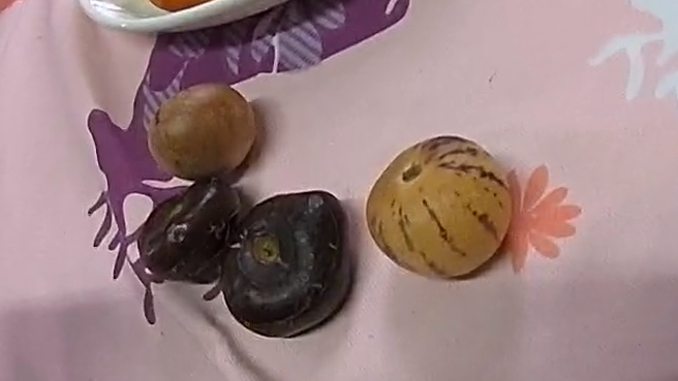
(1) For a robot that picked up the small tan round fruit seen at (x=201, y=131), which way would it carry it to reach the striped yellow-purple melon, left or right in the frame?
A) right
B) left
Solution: A)
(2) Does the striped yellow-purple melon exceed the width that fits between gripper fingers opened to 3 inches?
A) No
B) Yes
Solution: A)
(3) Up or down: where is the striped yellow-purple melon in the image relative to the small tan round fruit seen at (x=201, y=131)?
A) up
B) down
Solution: B)
